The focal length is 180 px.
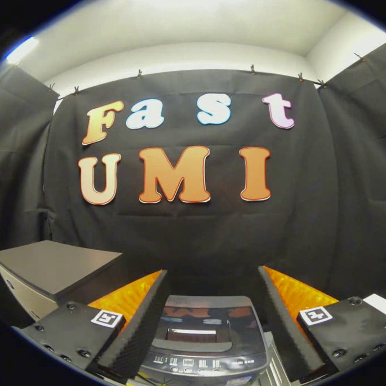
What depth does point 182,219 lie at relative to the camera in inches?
36.05

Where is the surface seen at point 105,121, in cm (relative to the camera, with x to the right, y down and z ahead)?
(-58.1, -52.8, 101.9)

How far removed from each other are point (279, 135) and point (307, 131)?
0.21 m

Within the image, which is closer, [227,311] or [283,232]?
[227,311]

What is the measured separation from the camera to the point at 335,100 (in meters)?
0.87

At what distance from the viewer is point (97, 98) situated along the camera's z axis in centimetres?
104.9

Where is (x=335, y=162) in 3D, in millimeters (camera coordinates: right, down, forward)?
(865, -223, 876)

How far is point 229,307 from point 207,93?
1234 millimetres

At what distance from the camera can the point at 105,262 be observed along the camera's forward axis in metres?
0.43

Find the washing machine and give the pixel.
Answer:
(205, 342)

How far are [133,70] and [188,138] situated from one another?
3.083 feet

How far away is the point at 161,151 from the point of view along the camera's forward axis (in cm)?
95.8

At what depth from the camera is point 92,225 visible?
98.1 centimetres

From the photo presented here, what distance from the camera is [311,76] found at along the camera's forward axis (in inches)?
38.81

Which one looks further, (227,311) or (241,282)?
(241,282)

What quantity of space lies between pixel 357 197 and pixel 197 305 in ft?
3.60

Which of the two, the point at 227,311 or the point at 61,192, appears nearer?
the point at 227,311

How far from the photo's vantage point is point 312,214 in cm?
86.6
